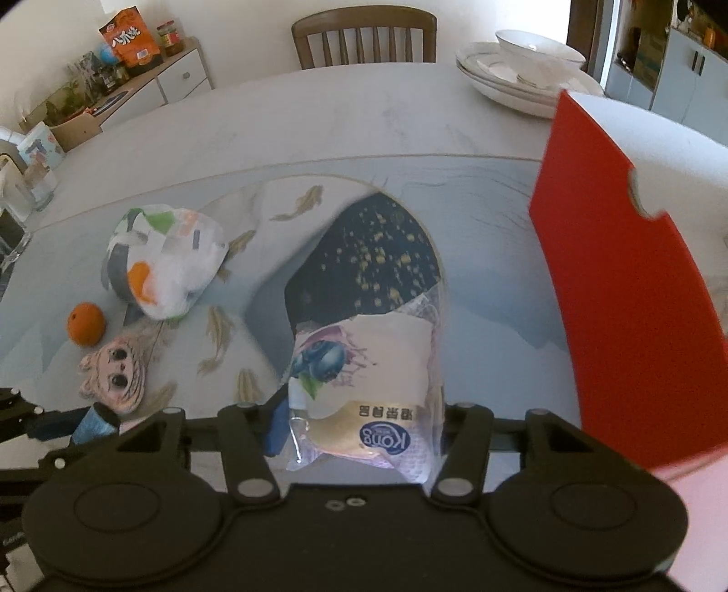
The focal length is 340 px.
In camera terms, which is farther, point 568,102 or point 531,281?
point 531,281

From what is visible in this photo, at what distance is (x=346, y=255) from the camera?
0.732ft

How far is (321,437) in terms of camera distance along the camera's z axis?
0.105 metres

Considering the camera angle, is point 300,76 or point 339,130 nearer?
point 339,130

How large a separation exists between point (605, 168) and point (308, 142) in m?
0.272

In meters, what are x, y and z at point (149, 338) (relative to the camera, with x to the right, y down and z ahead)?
(-0.148, 0.020, 0.207)

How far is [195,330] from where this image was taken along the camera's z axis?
0.206 meters

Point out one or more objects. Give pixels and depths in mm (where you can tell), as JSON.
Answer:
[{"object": "red box", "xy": [627, 295], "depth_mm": 113}, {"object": "clear snack packet", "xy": [364, 387]}, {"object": "low cabinet", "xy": [136, 86], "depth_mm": 605}]

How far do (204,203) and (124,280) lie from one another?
0.385 feet

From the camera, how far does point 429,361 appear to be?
0.108 metres

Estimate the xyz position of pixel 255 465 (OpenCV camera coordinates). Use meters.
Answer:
(-0.021, 0.032, 0.063)

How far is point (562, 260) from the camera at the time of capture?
0.179 meters

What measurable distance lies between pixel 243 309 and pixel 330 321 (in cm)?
5.9

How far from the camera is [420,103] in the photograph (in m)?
0.333

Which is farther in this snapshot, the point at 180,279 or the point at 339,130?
the point at 339,130

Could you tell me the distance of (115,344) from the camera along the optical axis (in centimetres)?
17.8

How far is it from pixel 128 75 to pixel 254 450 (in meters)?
1.228

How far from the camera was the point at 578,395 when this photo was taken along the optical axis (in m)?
0.154
